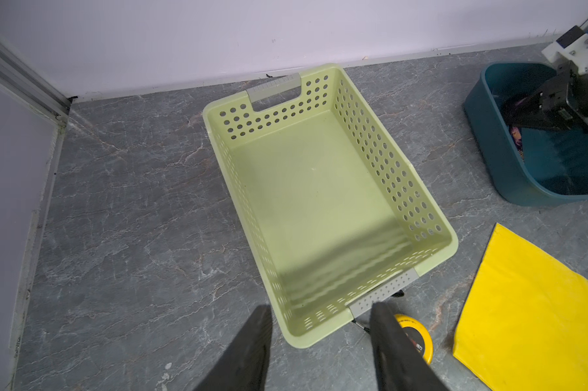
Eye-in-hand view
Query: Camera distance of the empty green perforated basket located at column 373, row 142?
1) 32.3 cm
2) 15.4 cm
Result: 1
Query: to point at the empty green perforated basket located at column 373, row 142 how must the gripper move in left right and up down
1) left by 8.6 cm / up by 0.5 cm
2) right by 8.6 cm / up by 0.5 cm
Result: 2
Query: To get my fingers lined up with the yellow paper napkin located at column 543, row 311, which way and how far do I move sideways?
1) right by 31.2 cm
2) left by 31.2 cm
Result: 1
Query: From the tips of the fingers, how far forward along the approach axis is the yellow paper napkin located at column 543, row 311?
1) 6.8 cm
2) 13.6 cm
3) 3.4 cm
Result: 2
